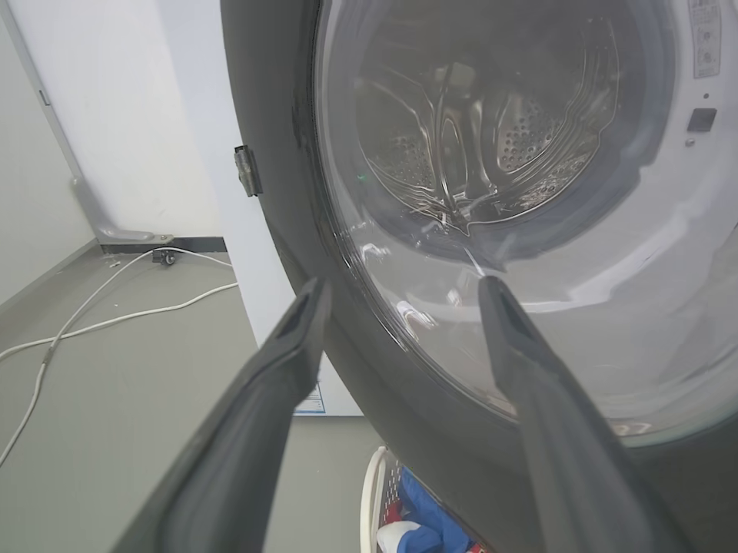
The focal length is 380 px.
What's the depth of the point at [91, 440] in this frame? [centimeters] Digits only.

68.9

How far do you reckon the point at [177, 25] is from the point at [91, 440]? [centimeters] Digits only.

69.0

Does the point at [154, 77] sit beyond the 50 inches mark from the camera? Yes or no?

No

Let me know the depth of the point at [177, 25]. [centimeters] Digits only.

33.0

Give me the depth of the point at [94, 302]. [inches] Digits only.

40.7

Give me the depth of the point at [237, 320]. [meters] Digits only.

0.916

